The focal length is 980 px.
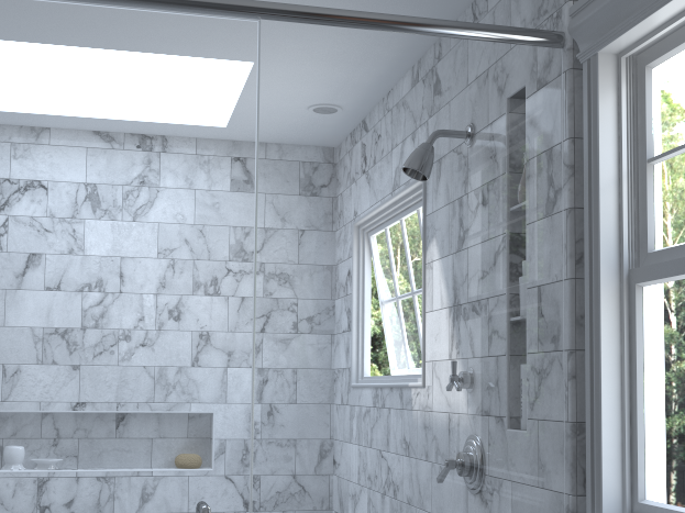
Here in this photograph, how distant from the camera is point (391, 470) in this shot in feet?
18.5

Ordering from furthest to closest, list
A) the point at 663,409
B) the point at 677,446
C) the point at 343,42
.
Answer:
the point at 677,446 → the point at 343,42 → the point at 663,409

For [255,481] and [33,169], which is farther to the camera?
[33,169]

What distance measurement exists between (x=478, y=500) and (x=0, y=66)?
4519 millimetres

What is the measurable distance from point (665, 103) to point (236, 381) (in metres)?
10.0

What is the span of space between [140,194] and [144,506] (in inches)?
89.4

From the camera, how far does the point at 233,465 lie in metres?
6.09

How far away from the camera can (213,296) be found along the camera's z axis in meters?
6.68

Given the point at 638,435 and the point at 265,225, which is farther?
the point at 265,225

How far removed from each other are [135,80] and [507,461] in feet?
13.0

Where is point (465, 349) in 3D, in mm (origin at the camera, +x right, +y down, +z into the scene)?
(710, 540, 5597)

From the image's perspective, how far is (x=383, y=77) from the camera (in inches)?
278

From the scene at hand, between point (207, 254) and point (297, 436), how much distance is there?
1.45 metres

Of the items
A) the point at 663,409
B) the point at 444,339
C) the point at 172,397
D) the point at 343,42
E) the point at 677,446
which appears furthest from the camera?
the point at 677,446

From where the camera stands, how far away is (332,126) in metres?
7.38

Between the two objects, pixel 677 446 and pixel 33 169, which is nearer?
pixel 33 169

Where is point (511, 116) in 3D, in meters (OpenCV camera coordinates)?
(1.09, -0.89, 6.33)

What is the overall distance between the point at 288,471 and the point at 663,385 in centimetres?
251

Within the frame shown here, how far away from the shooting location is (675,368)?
13.1 m

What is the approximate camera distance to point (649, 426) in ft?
15.2

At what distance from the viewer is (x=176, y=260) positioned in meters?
6.74

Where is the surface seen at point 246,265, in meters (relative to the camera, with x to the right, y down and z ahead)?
(-0.68, 0.06, 6.89)

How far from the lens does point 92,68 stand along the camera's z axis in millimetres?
7152
